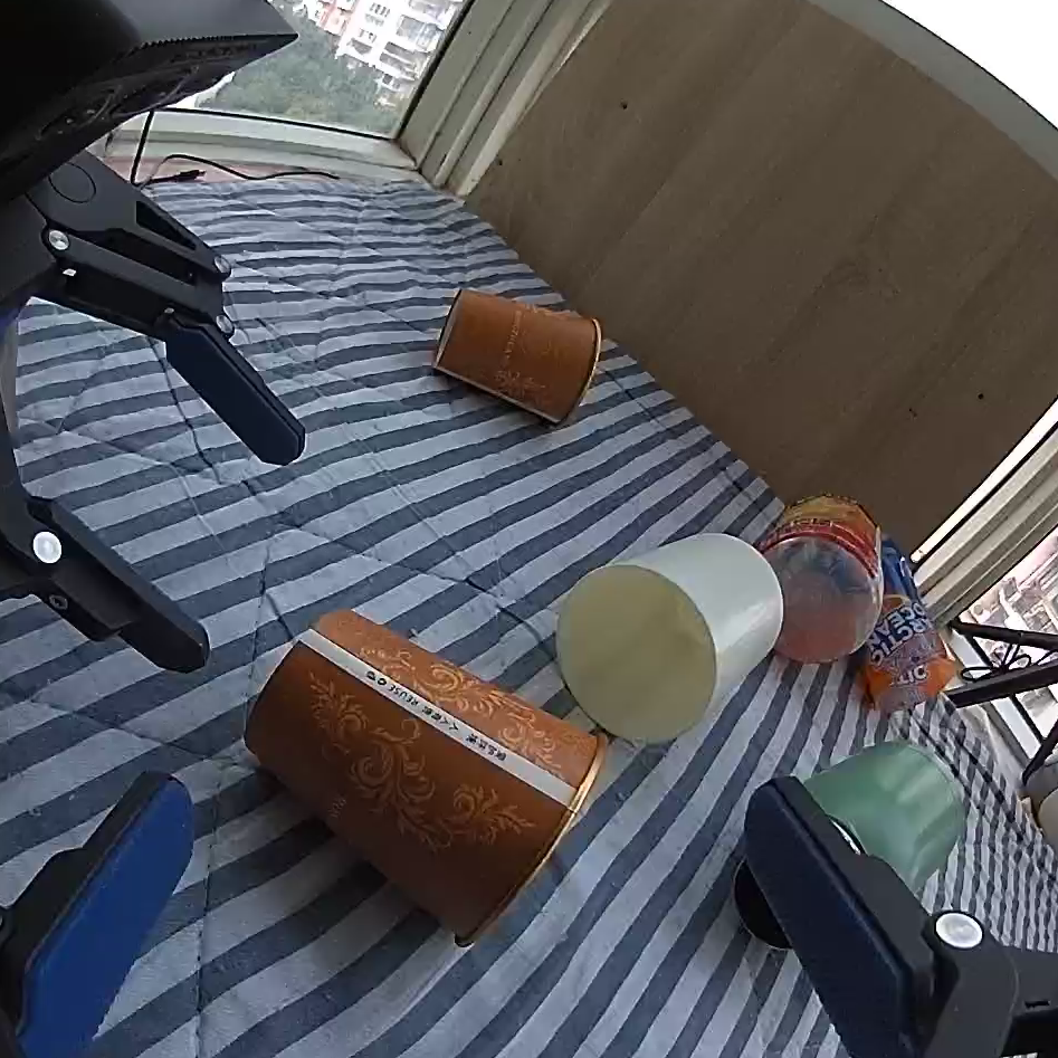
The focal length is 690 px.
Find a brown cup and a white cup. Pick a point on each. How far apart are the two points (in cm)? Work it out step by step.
Brown cup: at (447, 778), depth ≈ 15.9 cm
White cup: at (658, 632), depth ≈ 24.7 cm
Difference in the image plane ≈ 8.0 cm
Depth difference = 24.7 - 15.9 = 8.8 cm
Straight-line distance = √(difference in the image plane² + depth difference²) = √(8.0² + 8.8²) = 11.9 cm
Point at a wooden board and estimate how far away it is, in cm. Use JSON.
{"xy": [838, 264], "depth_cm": 45.1}
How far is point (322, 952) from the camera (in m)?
0.168
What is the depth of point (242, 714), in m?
0.205
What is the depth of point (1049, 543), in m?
0.471
